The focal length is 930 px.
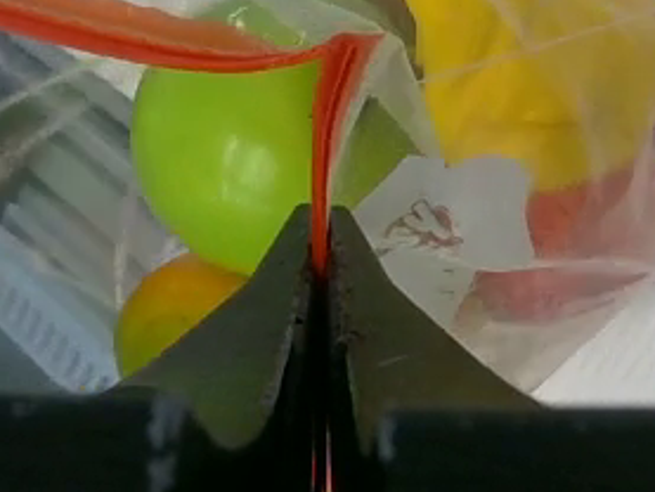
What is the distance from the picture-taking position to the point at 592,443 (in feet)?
0.11

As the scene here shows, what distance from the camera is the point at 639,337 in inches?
13.45

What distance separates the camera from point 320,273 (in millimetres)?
133

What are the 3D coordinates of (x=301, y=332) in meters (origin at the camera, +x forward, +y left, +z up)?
(0.108, 0.003, -0.010)

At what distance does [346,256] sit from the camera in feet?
0.43

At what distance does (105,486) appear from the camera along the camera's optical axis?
3.4 cm

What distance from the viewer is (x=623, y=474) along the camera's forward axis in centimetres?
3.4

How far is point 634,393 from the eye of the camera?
1.131ft

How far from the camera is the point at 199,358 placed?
10.0 cm

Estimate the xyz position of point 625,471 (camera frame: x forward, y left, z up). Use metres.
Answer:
(0.034, -0.011, -0.008)

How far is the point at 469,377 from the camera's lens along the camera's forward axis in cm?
9.2
